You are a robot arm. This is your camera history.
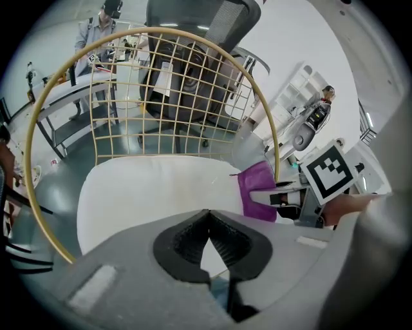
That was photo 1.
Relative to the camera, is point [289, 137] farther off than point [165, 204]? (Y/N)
Y

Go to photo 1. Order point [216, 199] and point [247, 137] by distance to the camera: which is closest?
point [216, 199]

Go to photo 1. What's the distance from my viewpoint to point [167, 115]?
485 mm

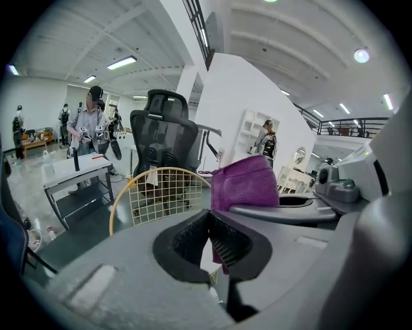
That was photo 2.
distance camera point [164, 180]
709 mm

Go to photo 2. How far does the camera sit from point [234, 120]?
2447 mm

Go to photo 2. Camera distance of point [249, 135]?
2459 mm

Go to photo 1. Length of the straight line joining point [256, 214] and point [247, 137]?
1648 mm

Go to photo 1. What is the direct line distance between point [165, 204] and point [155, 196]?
27 mm

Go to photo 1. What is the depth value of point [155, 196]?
178 mm

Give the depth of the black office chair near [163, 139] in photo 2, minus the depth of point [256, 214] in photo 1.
423 mm

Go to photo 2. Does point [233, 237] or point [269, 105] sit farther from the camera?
point [269, 105]

